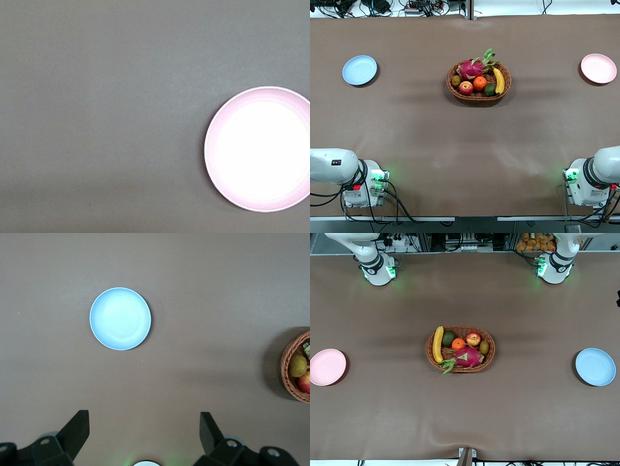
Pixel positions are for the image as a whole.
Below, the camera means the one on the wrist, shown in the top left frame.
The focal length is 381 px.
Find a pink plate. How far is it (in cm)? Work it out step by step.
Location: (268, 148)
Opposite edges: (266, 86), (266, 211)
Size in the image = 211 - 86 = 125 px
True size ≈ 19.5 cm
Depth = focal length · true size / size in the image = 381 · 19.5 / 125 = 59.4 cm
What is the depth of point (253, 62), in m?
0.60
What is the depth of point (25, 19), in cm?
59.4
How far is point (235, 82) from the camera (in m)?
0.60
